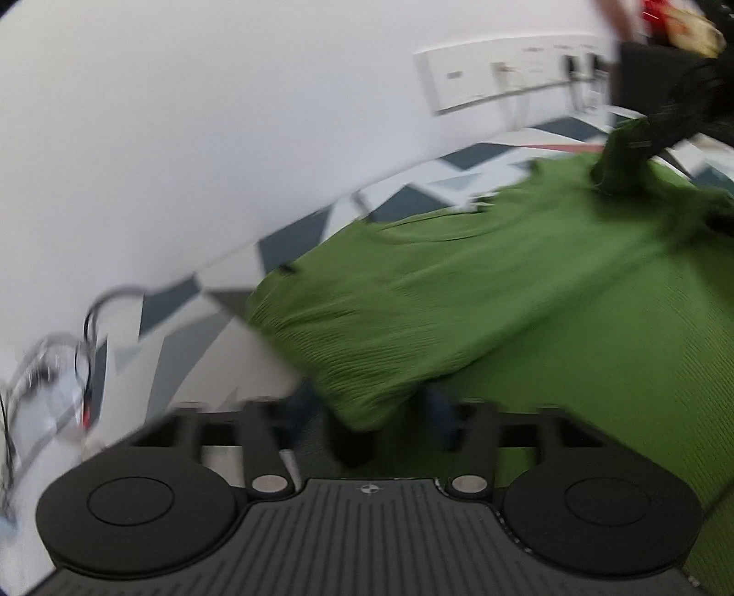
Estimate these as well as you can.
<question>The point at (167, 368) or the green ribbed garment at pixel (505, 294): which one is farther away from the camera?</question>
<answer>The point at (167, 368), it's more distant.</answer>
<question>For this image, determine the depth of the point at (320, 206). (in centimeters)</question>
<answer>I'd say 43.1 centimeters.</answer>
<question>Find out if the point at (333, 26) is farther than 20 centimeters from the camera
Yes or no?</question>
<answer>yes</answer>
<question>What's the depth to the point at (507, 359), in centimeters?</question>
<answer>It's about 17.7 centimeters away.</answer>
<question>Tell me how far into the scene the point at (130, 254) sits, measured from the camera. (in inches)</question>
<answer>About 14.6 inches from the camera.</answer>
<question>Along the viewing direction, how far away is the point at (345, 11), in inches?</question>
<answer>Its depth is about 11.9 inches.</answer>
